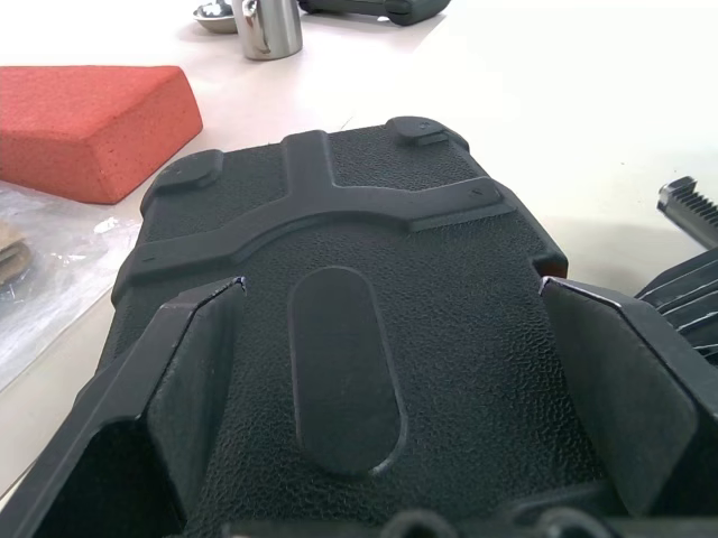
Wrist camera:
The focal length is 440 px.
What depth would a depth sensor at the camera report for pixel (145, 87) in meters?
0.30m.
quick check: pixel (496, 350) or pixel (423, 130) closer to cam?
Pixel (496, 350).
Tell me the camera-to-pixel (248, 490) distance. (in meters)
0.09m.
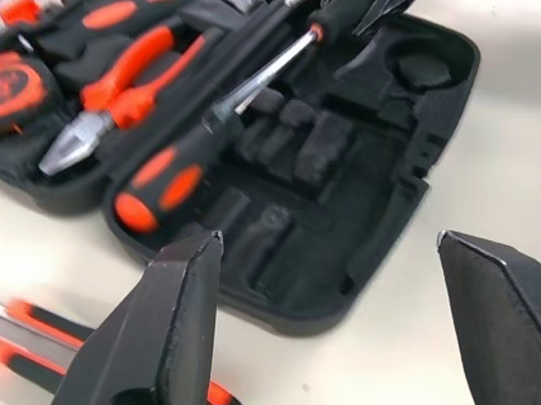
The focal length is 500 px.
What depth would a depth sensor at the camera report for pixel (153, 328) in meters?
0.07m.
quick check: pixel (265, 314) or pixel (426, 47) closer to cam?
Pixel (265, 314).
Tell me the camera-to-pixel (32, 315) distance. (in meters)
0.24m.
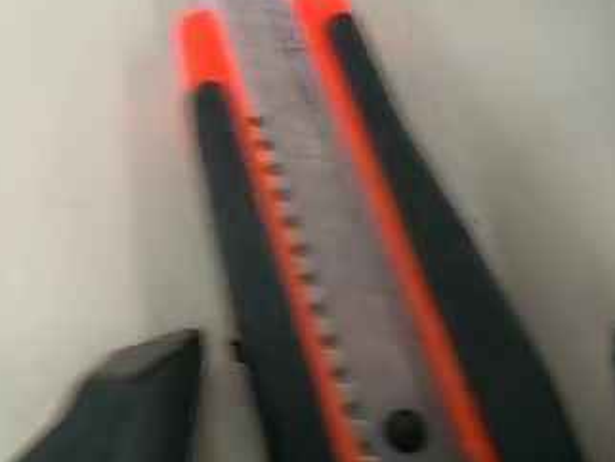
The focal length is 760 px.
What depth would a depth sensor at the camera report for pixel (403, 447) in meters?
0.09m.
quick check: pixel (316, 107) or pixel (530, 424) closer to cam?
Pixel (530, 424).
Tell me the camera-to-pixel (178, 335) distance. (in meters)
0.11m.
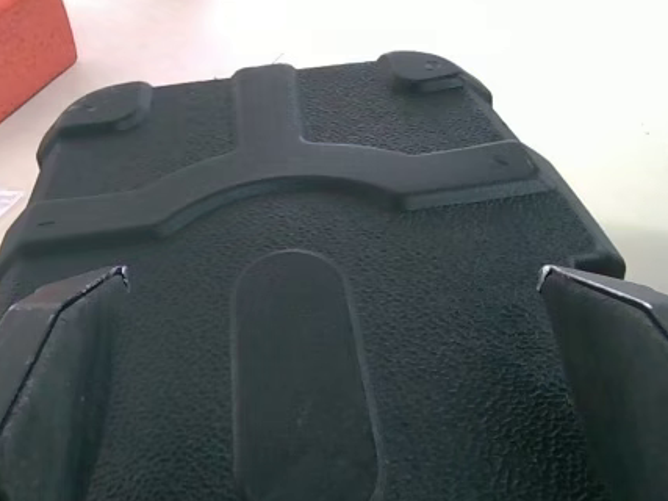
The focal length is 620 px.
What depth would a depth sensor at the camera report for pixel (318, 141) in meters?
0.16m.
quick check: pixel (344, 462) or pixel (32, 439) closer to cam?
Pixel (32, 439).
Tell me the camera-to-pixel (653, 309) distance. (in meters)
0.08m.
